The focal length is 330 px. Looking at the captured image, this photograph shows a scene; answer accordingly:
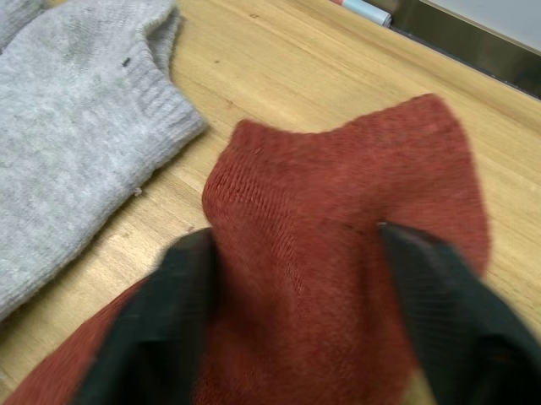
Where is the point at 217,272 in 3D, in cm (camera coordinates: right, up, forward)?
(-1.6, -2.0, 9.5)

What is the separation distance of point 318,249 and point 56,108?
12.8 cm

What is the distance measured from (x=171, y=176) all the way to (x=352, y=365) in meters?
0.10

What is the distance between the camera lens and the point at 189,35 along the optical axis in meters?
0.17

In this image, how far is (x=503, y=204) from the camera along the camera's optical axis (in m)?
0.13

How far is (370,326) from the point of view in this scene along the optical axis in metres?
0.09

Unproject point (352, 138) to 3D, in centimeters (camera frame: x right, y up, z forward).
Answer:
(2.8, 2.2, 11.5)

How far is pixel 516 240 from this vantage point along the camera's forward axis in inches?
5.02

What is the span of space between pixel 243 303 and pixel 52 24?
0.17m

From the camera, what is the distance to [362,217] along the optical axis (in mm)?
100

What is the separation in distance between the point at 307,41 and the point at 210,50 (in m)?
0.05

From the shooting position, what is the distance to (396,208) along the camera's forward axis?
0.10 metres

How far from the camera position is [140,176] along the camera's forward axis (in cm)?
13.1

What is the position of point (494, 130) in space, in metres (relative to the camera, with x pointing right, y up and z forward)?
(0.103, 0.033, 0.152)

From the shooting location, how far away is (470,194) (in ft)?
0.37

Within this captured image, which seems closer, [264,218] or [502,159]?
[264,218]

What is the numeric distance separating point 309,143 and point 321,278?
0.05 meters

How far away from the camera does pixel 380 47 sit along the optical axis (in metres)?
0.17

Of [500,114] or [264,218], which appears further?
[500,114]
